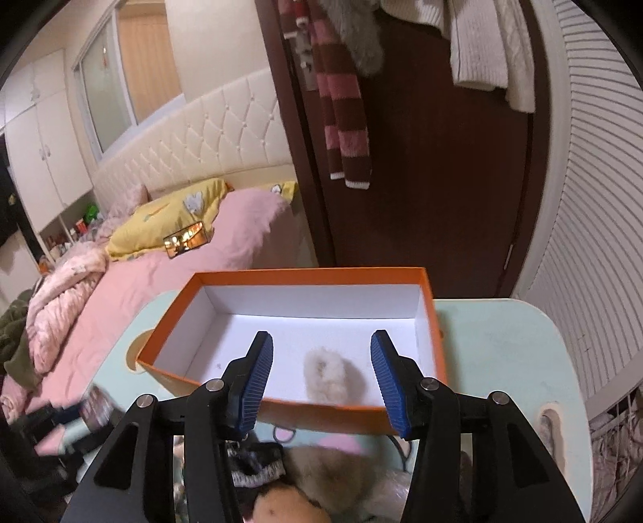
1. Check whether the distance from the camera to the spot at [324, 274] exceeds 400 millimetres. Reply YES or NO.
NO.
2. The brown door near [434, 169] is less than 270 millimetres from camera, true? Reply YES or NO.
NO.
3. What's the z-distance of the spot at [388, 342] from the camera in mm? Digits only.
101
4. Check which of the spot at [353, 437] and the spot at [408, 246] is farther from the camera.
spot at [408, 246]
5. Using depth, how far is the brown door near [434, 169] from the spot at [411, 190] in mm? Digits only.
101
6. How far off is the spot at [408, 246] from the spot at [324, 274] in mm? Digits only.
682
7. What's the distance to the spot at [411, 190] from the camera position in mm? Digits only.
687
